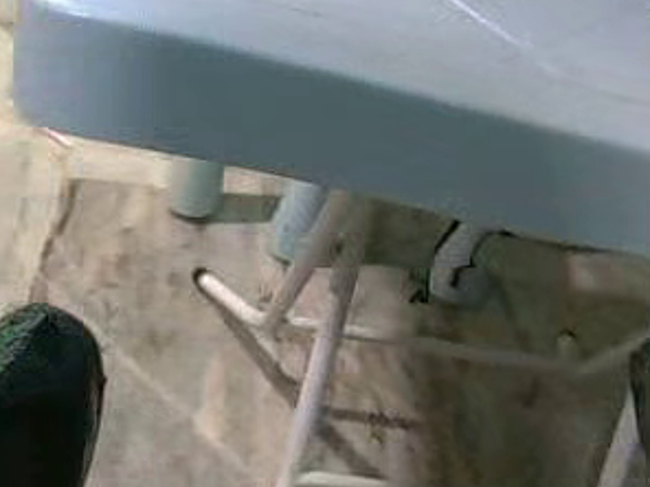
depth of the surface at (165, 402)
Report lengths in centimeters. 101.0 cm
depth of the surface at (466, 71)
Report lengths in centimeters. 28.4 cm
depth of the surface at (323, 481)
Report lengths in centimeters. 84.3 cm
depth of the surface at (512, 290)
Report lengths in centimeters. 130.6 cm
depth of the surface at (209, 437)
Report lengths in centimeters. 99.2 cm
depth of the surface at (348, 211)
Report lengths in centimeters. 75.5 cm
